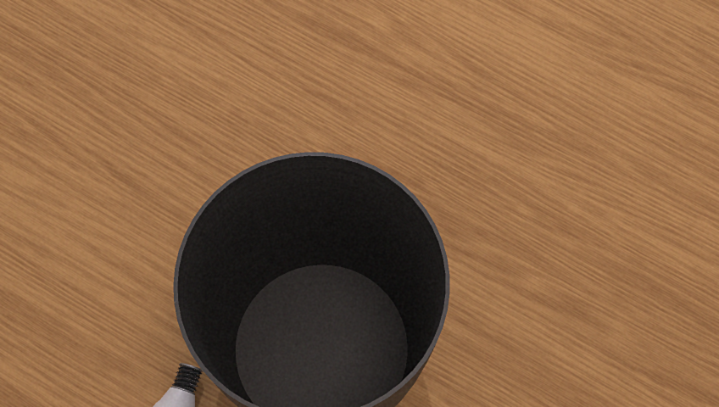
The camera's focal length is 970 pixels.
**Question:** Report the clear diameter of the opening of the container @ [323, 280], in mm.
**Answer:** 94 millimeters.

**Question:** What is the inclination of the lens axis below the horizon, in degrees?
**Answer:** 71°.

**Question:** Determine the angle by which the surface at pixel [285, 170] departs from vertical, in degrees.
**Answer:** 0°.

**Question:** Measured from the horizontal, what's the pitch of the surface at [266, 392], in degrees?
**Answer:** 0°.

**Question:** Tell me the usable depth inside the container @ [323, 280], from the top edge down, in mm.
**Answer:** 128 millimeters.

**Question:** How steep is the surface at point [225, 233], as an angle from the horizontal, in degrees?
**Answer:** 89°.

